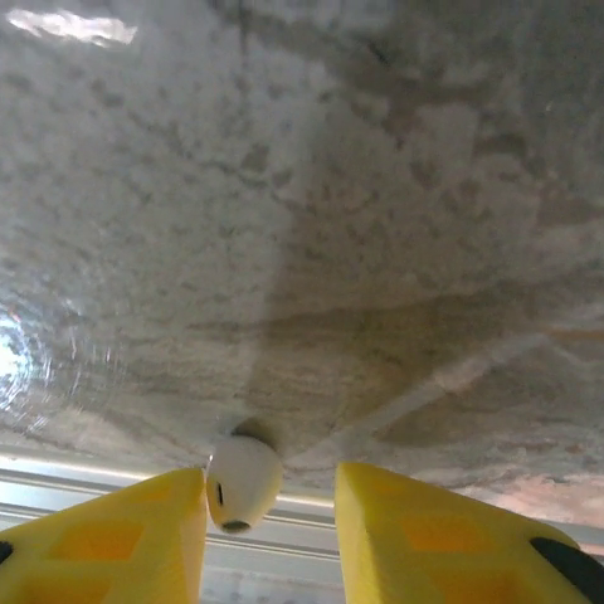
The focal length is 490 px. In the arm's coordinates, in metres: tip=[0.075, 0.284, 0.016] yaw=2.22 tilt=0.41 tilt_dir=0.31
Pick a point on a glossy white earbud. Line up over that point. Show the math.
Glossy white earbud: at (246, 471)
Where the gripper would land: (271, 488)
Error right in the image ~ -0.005 m
Error up in the image ~ 0.006 m
Image right, in the arm's axes = (cos(yaw), sin(yaw)) = (cos(2.22), sin(2.22)) = (-0.605, 0.797)
Image up, in the arm's axes = (-sin(yaw), cos(yaw)) = (-0.797, -0.605)
Move = error right * image right + error up * image up = -0.005 * (-0.605, 0.797) + 0.006 * (-0.797, -0.605) = (-0.002, -0.008) m
New position = tip + move = (0.075, 0.284) + (-0.002, -0.008) = (0.073, 0.276) m
Length of the move = sqrt((-0.002)**2 + (-0.008)**2) = 0.008 m
Lined up already (within 0.02 m)? 0.008 < 0.02, so yes
